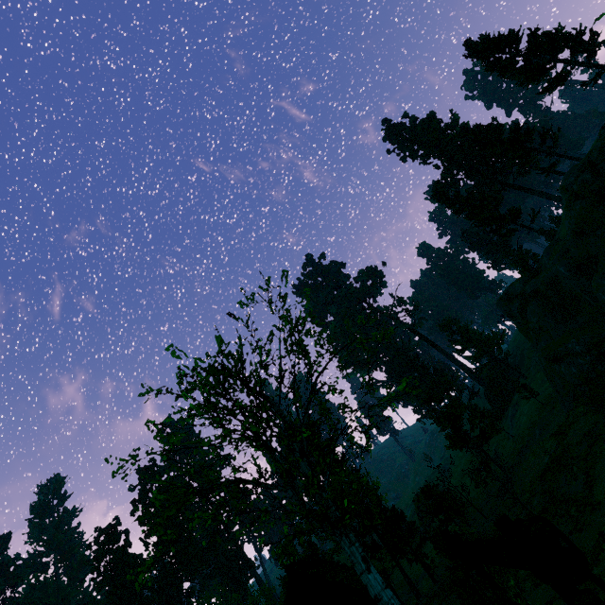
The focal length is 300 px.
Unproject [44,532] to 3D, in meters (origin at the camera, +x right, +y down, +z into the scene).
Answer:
(-67.49, 60.30, 79.25)

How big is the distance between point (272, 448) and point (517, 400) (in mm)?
51628

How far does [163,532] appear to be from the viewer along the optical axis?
38.7 ft

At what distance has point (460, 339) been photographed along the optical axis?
187 feet

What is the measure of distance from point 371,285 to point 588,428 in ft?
175

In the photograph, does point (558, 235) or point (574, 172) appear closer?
point (574, 172)

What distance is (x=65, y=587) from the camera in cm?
6938

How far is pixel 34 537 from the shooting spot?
253 feet

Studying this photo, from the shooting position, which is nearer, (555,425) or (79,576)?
(555,425)

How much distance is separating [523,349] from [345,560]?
60.6 m

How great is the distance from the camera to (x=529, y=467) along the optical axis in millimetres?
28188

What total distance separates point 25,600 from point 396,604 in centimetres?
10151

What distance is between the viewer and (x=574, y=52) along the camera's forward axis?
88.6ft

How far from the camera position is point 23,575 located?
72688mm

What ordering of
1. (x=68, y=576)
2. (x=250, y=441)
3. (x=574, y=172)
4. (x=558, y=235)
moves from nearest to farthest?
(x=250, y=441) < (x=574, y=172) < (x=558, y=235) < (x=68, y=576)

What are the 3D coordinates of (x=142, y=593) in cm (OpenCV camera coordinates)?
(-2728, 4949, 5150)

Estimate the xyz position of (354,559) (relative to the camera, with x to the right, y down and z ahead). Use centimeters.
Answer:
(179, 892, 1052)

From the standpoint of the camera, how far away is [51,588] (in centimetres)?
6925

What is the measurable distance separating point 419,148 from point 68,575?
120494 millimetres

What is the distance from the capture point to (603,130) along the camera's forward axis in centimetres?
2469

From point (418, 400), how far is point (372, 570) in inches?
2351

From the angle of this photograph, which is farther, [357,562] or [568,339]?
[568,339]

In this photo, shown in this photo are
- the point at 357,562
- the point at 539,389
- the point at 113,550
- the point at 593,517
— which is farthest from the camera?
the point at 113,550
